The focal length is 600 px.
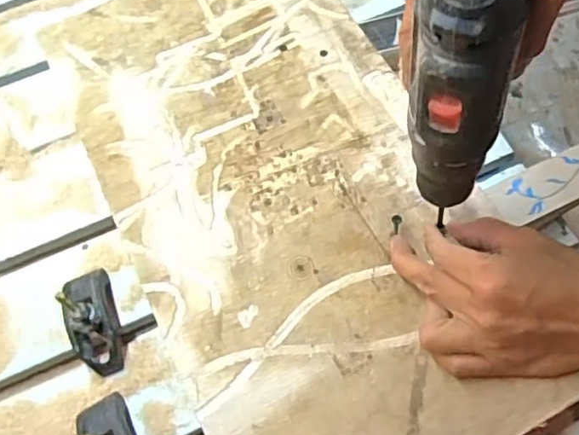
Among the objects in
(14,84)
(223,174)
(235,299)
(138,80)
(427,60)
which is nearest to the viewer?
(427,60)

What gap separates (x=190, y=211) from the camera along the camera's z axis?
48.3 cm

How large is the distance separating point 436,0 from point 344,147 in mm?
244

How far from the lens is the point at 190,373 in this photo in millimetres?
424

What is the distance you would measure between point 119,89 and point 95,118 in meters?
0.04

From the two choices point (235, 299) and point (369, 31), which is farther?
point (369, 31)

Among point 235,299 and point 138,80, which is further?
point 138,80

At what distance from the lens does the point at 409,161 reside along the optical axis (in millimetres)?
478

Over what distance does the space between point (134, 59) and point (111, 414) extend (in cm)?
30.5

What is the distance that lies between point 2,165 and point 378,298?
0.38 metres

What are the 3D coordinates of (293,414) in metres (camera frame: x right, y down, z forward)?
(0.004, 0.131, 0.400)

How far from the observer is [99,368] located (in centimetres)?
48.1

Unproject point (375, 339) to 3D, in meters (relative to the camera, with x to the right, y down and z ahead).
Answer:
(0.061, 0.085, 0.415)

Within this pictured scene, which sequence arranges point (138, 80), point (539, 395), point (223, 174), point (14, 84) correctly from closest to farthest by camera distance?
point (539, 395), point (223, 174), point (138, 80), point (14, 84)

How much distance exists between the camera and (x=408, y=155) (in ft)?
1.57

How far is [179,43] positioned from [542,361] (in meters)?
0.41

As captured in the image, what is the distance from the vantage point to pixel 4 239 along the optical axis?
0.56 meters

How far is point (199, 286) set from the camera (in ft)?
1.48

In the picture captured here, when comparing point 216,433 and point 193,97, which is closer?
point 216,433

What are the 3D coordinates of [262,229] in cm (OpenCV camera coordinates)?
(-1.9, 1.0, 46.9)

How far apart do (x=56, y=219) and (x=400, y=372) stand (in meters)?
0.34

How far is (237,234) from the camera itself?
0.47 meters

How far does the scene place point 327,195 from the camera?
1.560 feet
